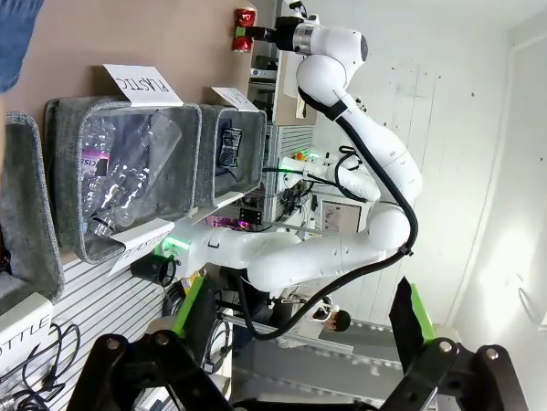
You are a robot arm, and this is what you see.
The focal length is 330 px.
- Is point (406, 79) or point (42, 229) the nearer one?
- point (42, 229)
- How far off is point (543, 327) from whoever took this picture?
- roughly 1.44 meters
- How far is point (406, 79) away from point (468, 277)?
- roughly 1.92 meters
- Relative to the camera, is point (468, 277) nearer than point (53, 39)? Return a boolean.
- false
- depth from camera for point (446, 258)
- roughly 2.73 meters
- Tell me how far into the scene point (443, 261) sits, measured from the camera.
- roughly 2.75 meters
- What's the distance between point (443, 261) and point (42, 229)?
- roughly 3.09 meters
